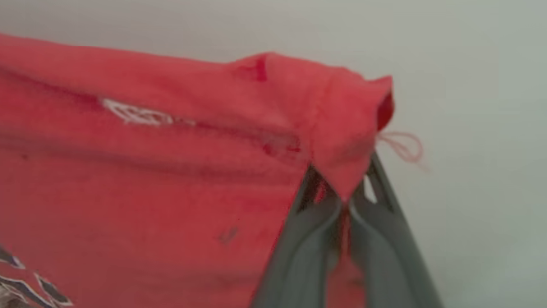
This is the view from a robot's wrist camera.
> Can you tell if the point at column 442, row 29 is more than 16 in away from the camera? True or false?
False.
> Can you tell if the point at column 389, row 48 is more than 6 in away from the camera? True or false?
True.
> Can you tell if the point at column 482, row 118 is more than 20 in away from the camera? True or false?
False.
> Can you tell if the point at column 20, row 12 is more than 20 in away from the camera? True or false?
False.
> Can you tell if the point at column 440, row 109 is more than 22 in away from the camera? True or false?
False.
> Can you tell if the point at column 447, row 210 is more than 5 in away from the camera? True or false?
True.
